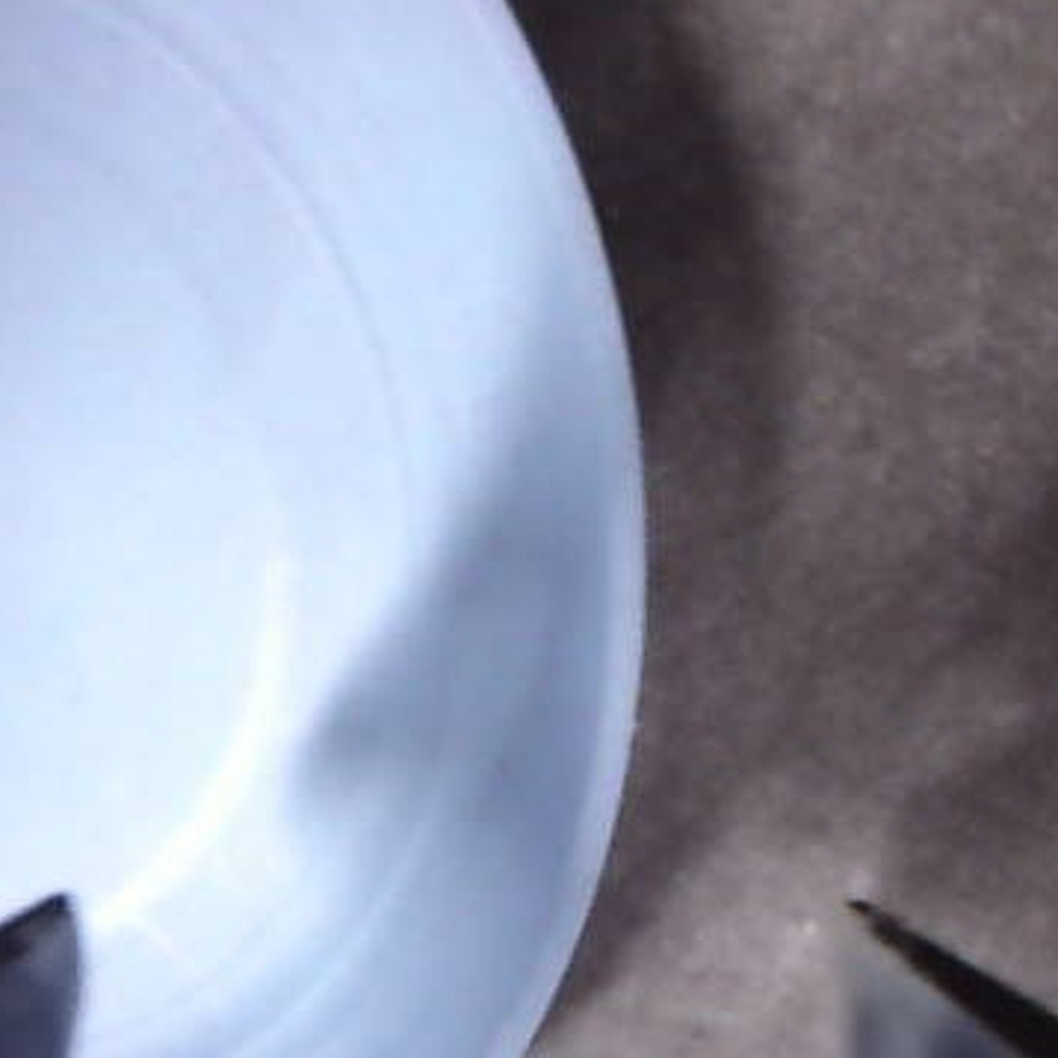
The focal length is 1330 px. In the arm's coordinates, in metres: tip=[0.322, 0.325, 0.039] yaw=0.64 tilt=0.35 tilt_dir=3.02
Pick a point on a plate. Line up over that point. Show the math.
Plate: pixel (78, 441)
Spot straight below the gripper: (481, 927)
Error right in the picture ≈ -0.052 m
Error up in the picture ≈ 0.049 m
Picture right, in the arm's axes = (cos(yaw), sin(yaw)) = (cos(0.64), sin(0.64)) = (0.802, 0.597)
Picture up, in the arm's axes = (-sin(yaw), cos(yaw)) = (-0.597, 0.802)
Move = error right * picture right + error up * picture up = -0.052 * (0.802, 0.597) + 0.049 * (-0.597, 0.802) = (-0.071, 0.008) m
New position = tip + move = (0.322, 0.325) + (-0.071, 0.008) = (0.251, 0.333) m
Length of the move = sqrt((-0.071)^2 + 0.008^2) = 0.071 m
Lined up to begin with (within 0.02 m)? 0.071 >= 0.02, so no
